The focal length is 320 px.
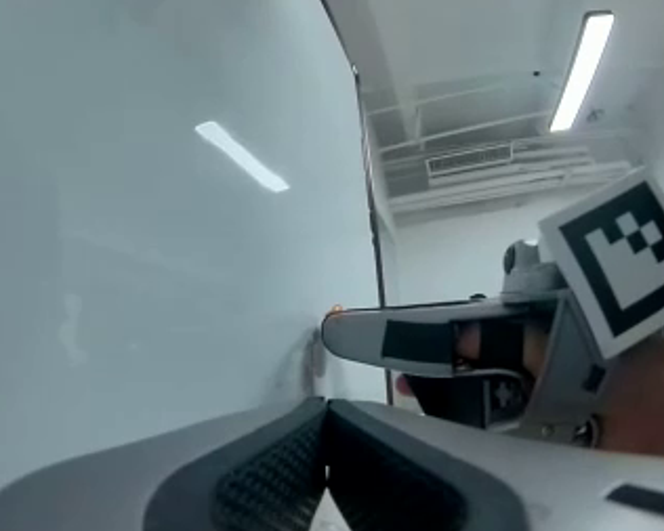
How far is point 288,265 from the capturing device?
0.196m

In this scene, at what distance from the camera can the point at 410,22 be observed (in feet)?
6.403

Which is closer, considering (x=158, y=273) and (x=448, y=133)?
(x=158, y=273)

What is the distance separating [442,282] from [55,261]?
3.716 metres

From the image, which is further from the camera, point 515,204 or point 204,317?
point 515,204

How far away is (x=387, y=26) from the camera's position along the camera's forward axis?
1987 mm

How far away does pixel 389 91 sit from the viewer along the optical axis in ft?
8.892

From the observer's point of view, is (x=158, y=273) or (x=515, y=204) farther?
(x=515, y=204)

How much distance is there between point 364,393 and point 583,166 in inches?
153.25

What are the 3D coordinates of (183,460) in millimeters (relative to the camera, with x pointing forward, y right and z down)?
(67, -36, 48)

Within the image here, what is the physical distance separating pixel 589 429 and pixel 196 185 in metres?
0.223

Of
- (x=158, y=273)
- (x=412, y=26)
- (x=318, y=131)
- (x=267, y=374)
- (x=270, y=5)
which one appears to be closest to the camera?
(x=158, y=273)

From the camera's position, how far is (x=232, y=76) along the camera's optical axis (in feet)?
0.511

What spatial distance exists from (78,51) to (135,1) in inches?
1.70

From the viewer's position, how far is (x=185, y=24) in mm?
119

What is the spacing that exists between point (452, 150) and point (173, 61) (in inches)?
142.30

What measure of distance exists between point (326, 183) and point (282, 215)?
0.341 ft

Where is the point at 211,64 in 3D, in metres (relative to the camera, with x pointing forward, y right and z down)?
(0.137, -0.062, -0.103)

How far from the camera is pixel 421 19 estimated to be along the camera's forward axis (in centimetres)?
193.7

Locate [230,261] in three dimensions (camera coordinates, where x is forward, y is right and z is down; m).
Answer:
(0.141, -0.047, -0.002)

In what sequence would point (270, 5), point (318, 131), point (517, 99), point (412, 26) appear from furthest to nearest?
point (517, 99)
point (412, 26)
point (318, 131)
point (270, 5)

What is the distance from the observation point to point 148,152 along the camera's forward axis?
0.100m

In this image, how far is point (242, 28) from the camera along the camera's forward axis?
0.553 feet
